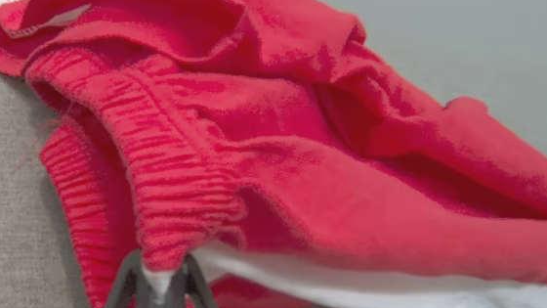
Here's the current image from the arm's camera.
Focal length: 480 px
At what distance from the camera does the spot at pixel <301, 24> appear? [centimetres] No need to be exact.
Roughly 19 cm.

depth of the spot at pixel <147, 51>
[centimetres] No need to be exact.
Around 16 cm.

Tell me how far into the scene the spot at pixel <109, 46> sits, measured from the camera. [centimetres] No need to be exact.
It's about 17 cm away.

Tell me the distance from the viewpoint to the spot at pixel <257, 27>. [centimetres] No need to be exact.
The depth is 17 cm.

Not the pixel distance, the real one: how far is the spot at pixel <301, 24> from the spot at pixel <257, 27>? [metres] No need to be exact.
Straight line: 0.02 m.

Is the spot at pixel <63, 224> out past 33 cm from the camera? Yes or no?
No

